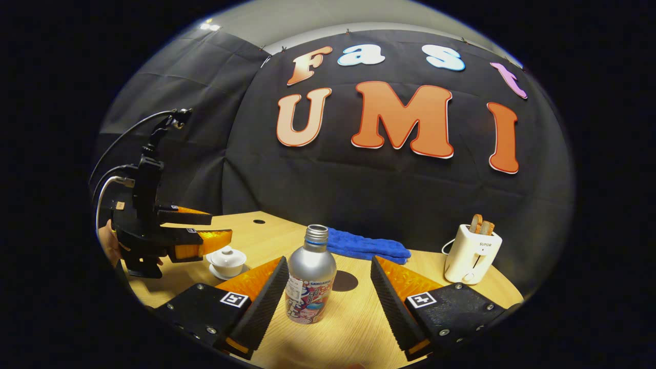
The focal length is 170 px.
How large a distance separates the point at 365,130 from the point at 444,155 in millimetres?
247

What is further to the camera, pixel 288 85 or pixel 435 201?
pixel 288 85

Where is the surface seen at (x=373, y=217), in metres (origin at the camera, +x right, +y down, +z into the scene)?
(0.137, 0.101, 0.486)

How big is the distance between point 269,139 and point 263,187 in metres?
0.236

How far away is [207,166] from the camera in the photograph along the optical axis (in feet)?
2.354

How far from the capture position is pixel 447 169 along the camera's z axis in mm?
370

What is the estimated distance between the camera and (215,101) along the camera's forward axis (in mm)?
638

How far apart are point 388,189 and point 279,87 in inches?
28.84

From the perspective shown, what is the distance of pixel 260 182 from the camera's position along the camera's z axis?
67.0 centimetres

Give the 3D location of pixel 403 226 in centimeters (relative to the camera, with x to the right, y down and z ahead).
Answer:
(22.5, 13.1, 45.1)

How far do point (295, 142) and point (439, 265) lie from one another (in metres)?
0.664

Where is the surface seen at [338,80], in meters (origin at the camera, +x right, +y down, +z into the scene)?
(0.035, -0.486, 0.514)

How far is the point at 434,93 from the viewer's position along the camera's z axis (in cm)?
35.7

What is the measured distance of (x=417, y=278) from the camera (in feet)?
0.302

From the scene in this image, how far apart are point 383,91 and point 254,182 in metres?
0.654

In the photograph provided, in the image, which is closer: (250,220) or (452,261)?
(452,261)

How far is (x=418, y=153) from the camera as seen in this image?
0.399 meters

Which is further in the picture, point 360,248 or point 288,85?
point 288,85

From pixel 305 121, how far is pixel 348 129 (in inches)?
7.19

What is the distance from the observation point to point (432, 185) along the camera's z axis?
0.396 m

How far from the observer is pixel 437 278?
27.6 centimetres

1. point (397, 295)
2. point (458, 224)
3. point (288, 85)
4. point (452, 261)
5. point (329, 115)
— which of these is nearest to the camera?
point (397, 295)

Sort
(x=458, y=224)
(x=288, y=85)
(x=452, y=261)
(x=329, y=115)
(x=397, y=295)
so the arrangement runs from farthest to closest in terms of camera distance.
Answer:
(x=288, y=85) → (x=329, y=115) → (x=458, y=224) → (x=452, y=261) → (x=397, y=295)
